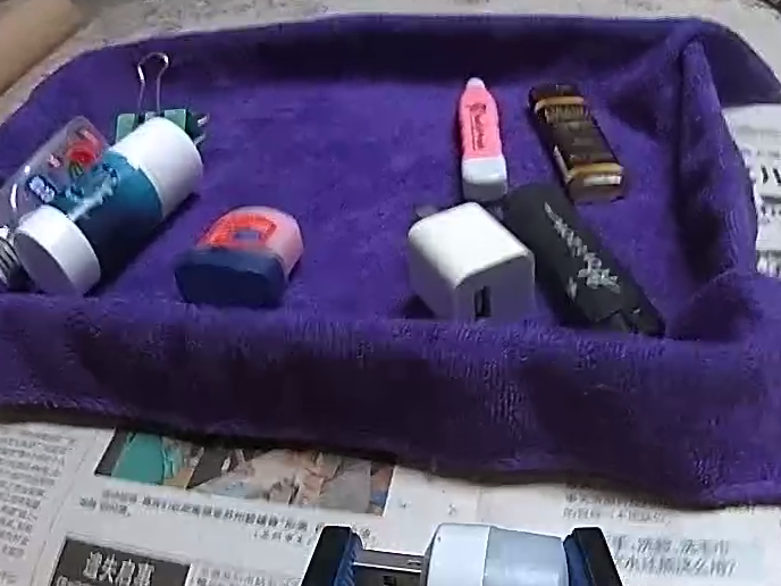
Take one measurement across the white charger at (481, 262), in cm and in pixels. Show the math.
Physical size ≈ 3.4 cm
Edge pixels: (409, 262), (532, 262)
Size in the image = 532 - 409 = 123 px
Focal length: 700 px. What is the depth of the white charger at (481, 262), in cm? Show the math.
Distance from the camera = focal length · physical size / size in the image = 700 · 3.4 / 123 = 19.3 cm
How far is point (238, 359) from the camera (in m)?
0.164
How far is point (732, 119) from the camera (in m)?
0.285
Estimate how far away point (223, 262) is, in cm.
20.0
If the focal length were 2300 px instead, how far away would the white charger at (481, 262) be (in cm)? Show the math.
Distance from the camera = focal length · physical size / size in the image = 2300 · 3.4 / 123 = 63.6 cm
